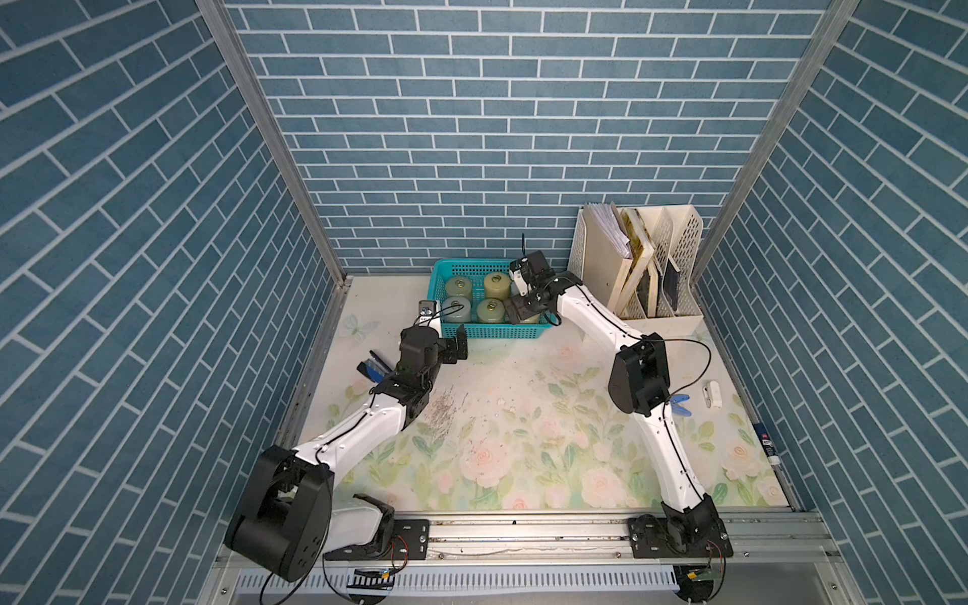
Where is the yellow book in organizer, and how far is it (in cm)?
(637, 249), 94.4 cm
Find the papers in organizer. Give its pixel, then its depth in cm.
(606, 216), 96.3 cm
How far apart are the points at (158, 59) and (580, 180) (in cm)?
88.2
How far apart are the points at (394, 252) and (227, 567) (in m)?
0.855
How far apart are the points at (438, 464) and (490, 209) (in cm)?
69.4
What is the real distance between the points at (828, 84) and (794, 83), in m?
0.070
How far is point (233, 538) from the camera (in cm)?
42.2
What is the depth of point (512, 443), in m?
0.886
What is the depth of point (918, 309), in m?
0.594
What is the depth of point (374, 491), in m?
0.821
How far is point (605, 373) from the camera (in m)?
1.007
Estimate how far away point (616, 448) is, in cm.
87.9
